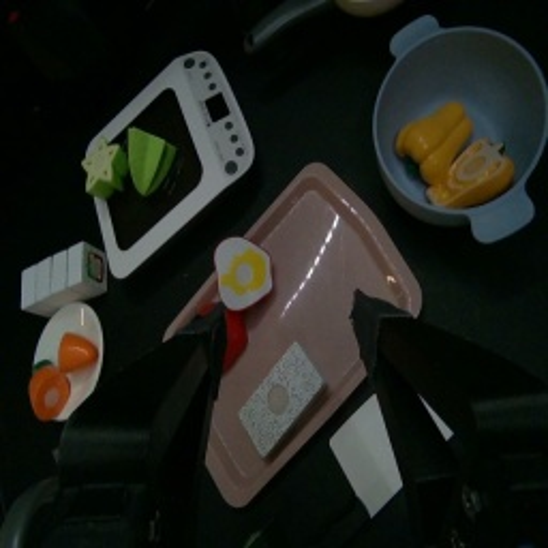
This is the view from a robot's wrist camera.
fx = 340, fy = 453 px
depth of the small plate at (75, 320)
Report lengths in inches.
15.0 inches

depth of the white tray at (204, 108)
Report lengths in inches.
13.7 inches

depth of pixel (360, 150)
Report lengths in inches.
12.6 inches

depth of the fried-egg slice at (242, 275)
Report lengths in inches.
11.9 inches

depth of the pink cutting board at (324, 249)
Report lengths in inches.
12.2 inches

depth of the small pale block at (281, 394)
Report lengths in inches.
10.7 inches

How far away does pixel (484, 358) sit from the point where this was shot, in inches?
3.4 inches

